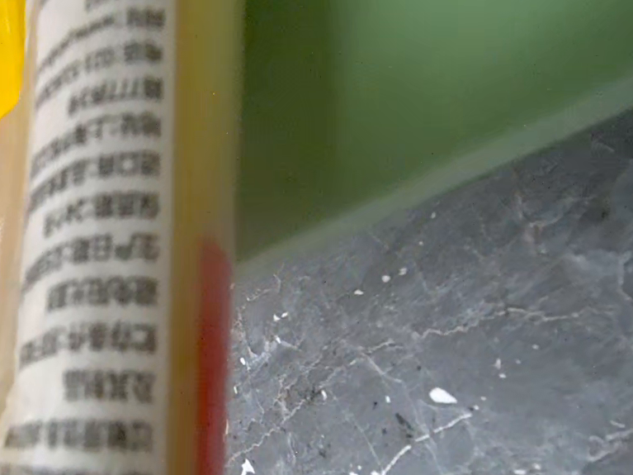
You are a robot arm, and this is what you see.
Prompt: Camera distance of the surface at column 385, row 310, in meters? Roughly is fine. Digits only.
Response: 0.25

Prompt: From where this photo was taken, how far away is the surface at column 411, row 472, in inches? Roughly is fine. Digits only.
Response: 9

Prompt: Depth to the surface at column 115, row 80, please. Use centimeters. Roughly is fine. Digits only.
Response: 6

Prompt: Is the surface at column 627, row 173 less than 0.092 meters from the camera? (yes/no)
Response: No

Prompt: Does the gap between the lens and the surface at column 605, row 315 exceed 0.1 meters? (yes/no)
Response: Yes

